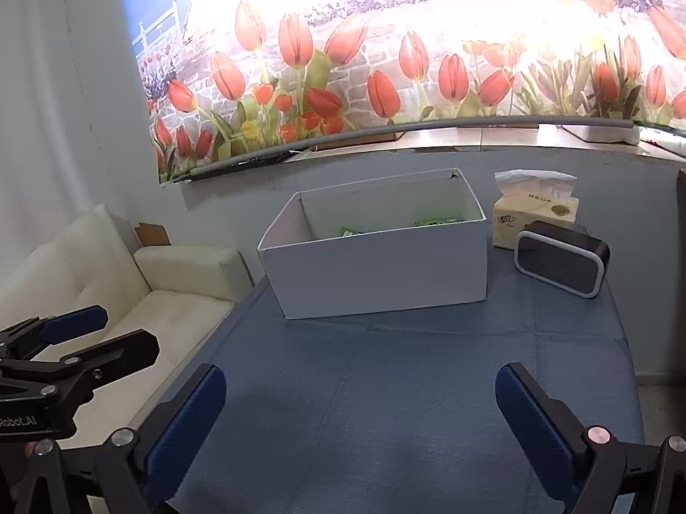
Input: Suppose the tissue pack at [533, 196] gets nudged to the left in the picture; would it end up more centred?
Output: yes
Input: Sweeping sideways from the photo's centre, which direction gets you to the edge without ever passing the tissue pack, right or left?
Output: left
